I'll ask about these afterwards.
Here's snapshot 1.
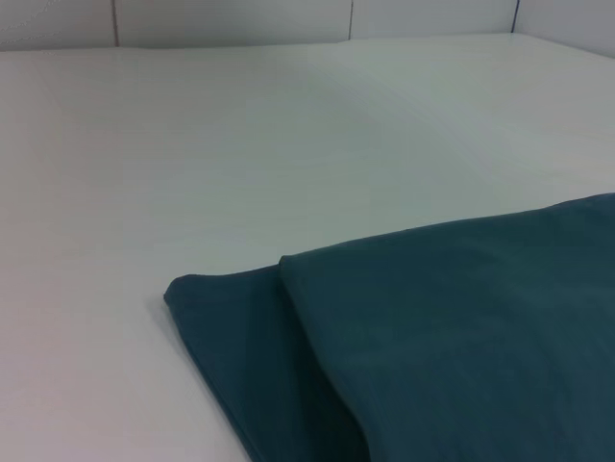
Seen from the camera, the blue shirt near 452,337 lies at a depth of 12.5 inches.
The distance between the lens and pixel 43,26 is 33.2 inches.
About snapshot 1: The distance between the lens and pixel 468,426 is 10.2 inches.
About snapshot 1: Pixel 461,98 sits 30.0 inches from the camera.
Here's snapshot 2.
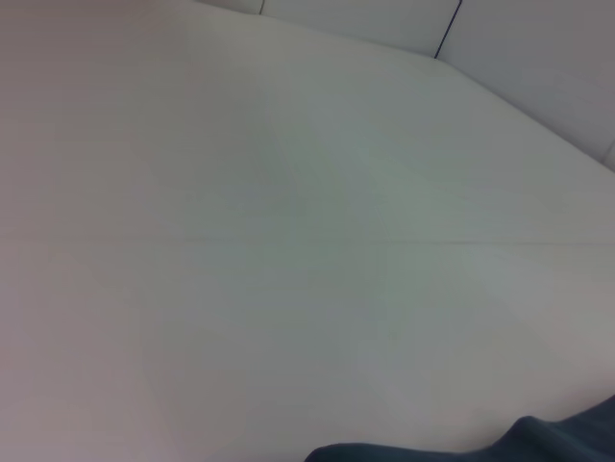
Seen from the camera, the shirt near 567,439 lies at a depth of 11.5 inches.
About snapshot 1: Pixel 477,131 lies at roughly 25.4 inches from the camera.
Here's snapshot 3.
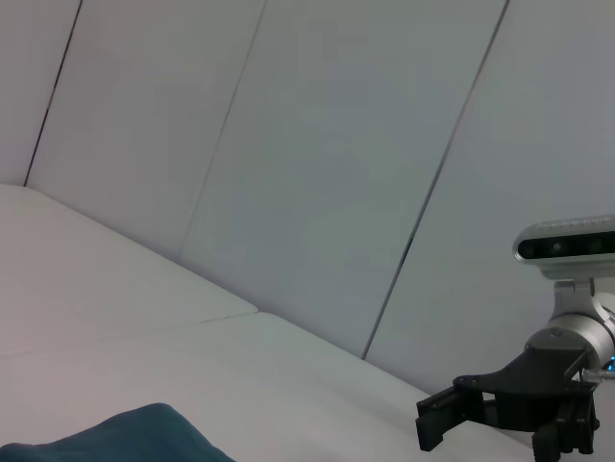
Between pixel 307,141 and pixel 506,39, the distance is 13.4 inches.
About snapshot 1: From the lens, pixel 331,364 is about 11.3 inches away.
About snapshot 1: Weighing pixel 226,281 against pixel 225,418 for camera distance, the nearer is pixel 225,418.
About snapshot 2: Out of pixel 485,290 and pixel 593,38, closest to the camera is pixel 485,290.
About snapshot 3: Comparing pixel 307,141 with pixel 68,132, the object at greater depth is pixel 68,132.
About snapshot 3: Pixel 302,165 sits 39.0 inches from the camera.
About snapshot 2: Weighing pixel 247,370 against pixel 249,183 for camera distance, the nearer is pixel 247,370.
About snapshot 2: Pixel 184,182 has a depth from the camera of 15.8 inches.
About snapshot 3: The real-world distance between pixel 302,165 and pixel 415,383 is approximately 15.7 inches.
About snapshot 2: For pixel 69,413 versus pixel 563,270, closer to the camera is pixel 69,413.
